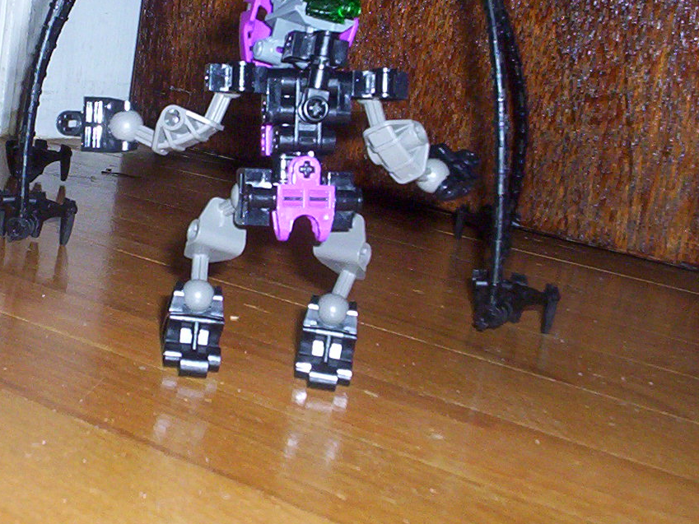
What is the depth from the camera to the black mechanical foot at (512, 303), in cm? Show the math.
Edge pixels: (472, 298), (560, 298)
True size parallel to the image plane ≈ 3.5 cm
Size in the image = 560 − 472 = 88 px
Focal length ≈ 1480 px
Distance from the camera = focal length × true size / size in the image = 1480 × 3.5 / 88 = 58.9 cm
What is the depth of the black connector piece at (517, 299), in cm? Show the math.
Edge pixels: (472, 300), (559, 300)
True size parallel to the image plane ≈ 3.4 cm
Size in the image = 559 − 472 = 87 px
Distance from the camera = focal length × true size / size in the image = 1480 × 3.4 / 87 = 57.8 cm
